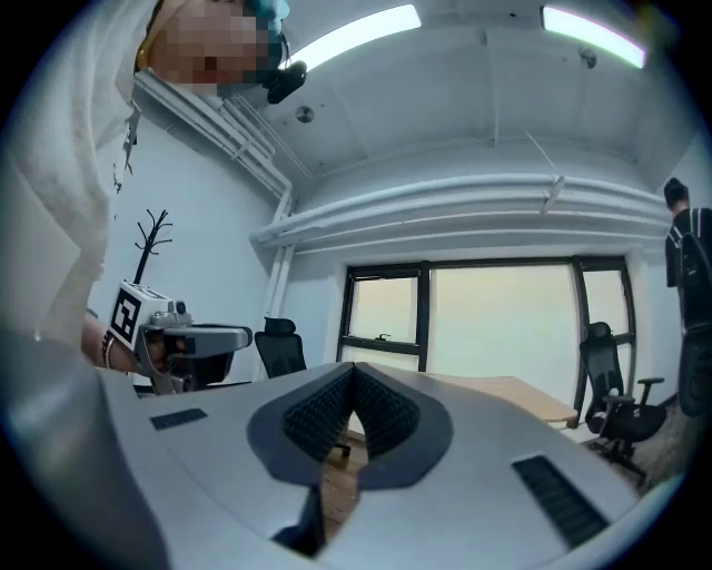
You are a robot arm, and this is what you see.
What's the camera's distance to the spot at pixel (x=441, y=217)? Give it in metres. Number only. 1.38
From where this photo was taken, how far away is the spot at pixel (x=490, y=323)? Give it in metres. Number only. 1.32
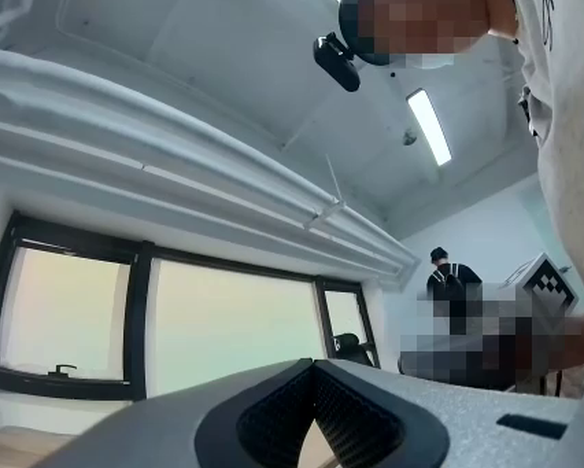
What's the camera's distance to the spot at pixel (x=457, y=255)? Give it in metres. Number only. 2.62
From where this photo was taken, how far away is the spot at pixel (x=265, y=242)? Give it in metres. Number only. 1.63
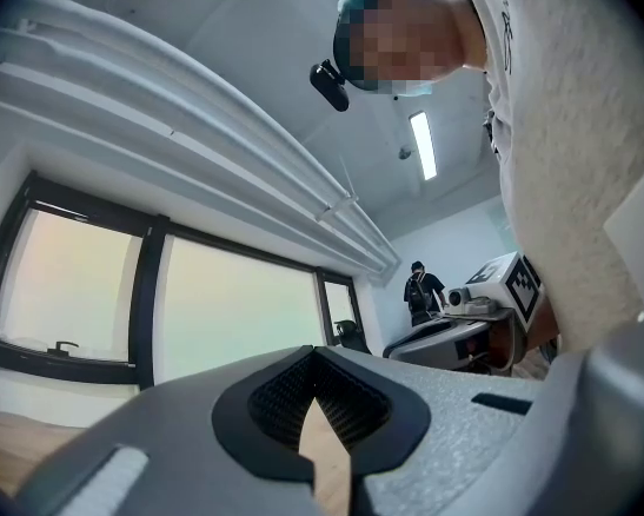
What's the camera's distance to the spot at pixel (x=314, y=337)? Give it in metres. Number only. 1.77
From where this photo was taken, how far away is the spot at pixel (x=323, y=256)? Give it in metres. Number only. 1.89
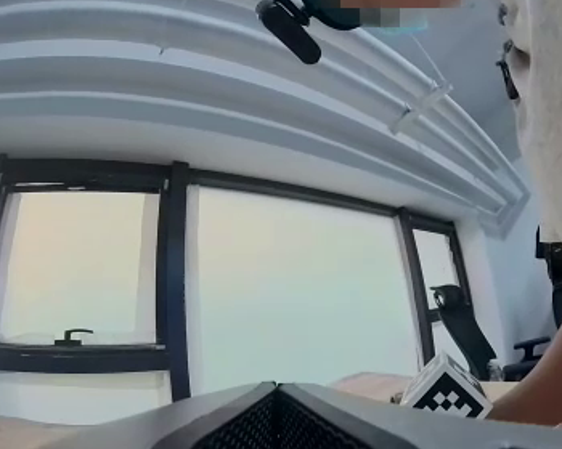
What's the camera's distance to the spot at pixel (x=371, y=191)? Give it in metres. Number only. 1.63
From where this photo was taken, how far away is the spot at pixel (x=434, y=379)? Give it in metres. Number only. 0.16
